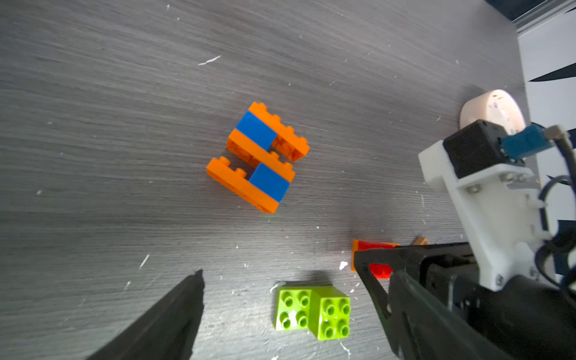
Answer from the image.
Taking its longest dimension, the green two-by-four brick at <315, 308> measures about 6.6 centimeters.
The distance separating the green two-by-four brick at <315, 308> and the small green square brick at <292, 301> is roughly 2.1 centimeters.
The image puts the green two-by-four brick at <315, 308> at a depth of 18.3 centimeters.
